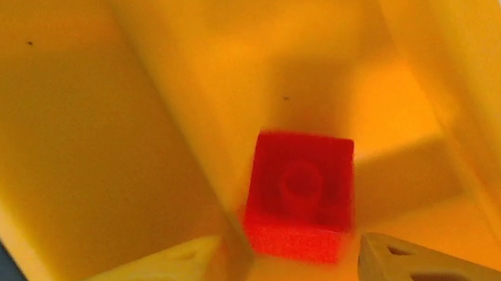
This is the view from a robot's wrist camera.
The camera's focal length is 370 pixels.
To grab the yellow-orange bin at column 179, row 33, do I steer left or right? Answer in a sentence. To line up with the yellow-orange bin at column 179, row 33, the gripper must shift left.
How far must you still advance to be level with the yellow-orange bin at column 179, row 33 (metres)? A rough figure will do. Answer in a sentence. Depth-wise, along the approach, the yellow-orange bin at column 179, row 33 lies in front of the fingers by 0.08 metres.
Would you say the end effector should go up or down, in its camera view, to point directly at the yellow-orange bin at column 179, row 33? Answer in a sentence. In the wrist camera frame, the gripper points at the yellow-orange bin at column 179, row 33 by going up.
